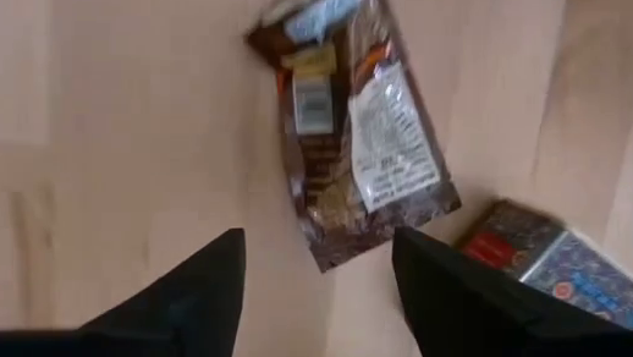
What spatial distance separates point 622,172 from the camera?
0.702 ft

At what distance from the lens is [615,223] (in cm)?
21.7

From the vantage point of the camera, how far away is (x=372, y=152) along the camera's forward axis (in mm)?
189

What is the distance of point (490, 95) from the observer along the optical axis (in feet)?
0.659

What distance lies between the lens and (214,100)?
0.615 feet

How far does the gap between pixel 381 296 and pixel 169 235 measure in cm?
11.4

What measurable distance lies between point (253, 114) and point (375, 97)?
0.190 ft

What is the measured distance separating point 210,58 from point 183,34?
16mm

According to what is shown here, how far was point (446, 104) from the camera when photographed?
0.653 feet

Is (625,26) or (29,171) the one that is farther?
(625,26)

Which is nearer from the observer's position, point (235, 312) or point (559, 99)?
point (235, 312)

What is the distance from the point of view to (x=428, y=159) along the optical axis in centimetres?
20.0

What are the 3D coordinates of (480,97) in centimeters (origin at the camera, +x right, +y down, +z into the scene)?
(8.0, -4.0, 20.0)

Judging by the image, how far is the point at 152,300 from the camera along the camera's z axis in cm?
6.2

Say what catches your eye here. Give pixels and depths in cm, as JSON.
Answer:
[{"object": "brown packet", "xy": [354, 116], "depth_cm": 17.7}]

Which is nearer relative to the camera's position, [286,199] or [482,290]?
[482,290]

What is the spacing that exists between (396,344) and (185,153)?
14.9 cm

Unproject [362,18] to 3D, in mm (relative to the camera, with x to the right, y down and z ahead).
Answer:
(19, -67, 168)
